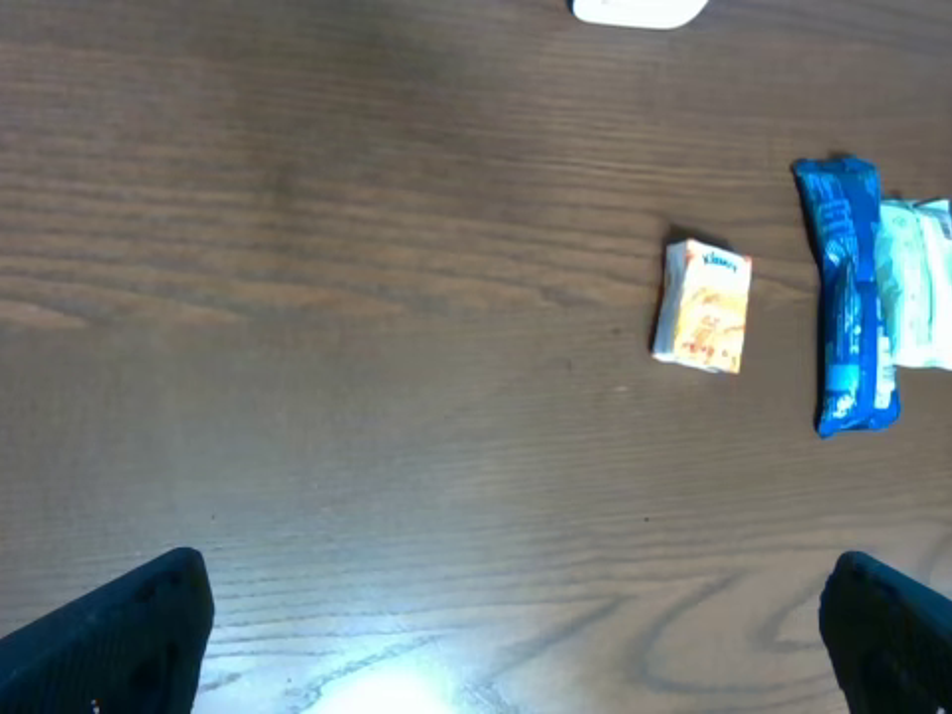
Along the approach vector, what's the offset from the TCP to the blue wrapper at (x=839, y=189)? (in cm) Format: JSON
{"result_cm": 37.9}

Please report the left/right offset of the blue wrapper at (x=839, y=189) from the gripper. (in cm) Format: JSON Use signs: + is right.
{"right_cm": 22.7}

